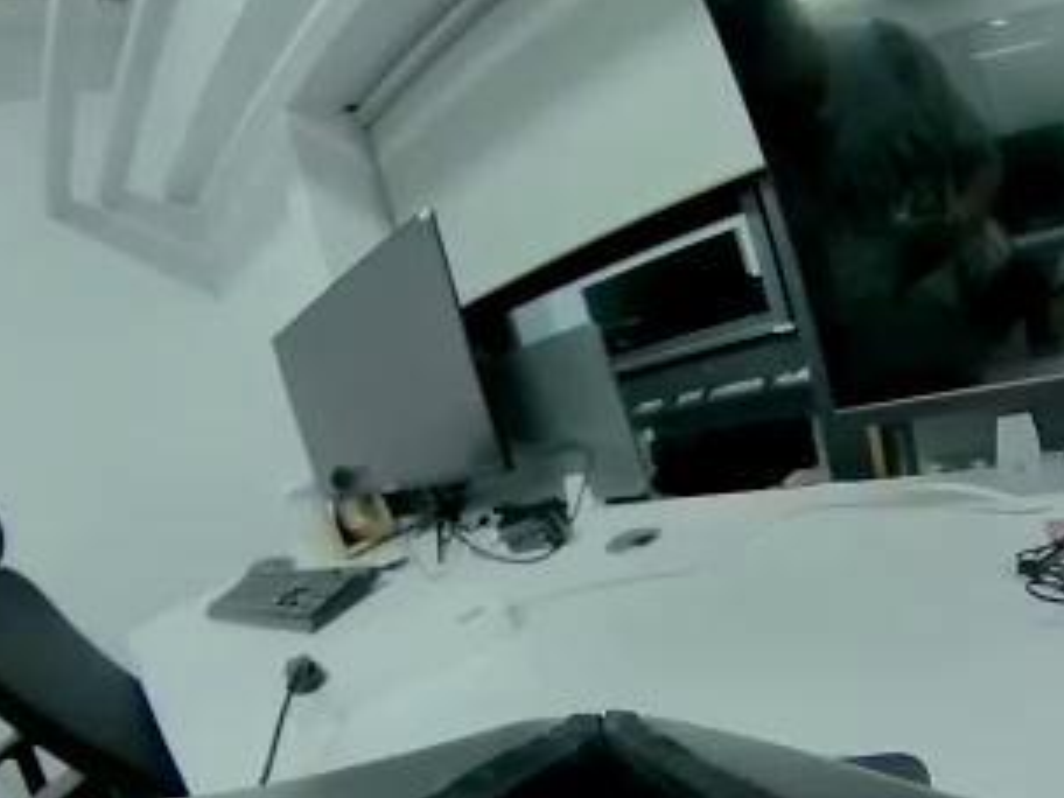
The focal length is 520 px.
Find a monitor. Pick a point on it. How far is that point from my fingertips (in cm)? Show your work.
Where the fingertips would meet: pixel (568, 711), depth ≈ 10.7 cm
Monitor: pixel (379, 369), depth ≈ 77.0 cm
Ahead = object depth - fingertip depth = 77.0 - 10.7 = 66.3 cm
Right of the fingertips ≈ -33.5 cm
Down from the fingertips ≈ -20.0 cm
Straight-line distance = sqrt(ahead^2 + right^2 + down^2) = sqrt(66.3^2 + (-33.5)^2 + (-20.0)^2) = 76.9 cm
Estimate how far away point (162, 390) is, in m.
1.382
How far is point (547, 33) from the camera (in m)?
0.805
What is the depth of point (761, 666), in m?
0.316
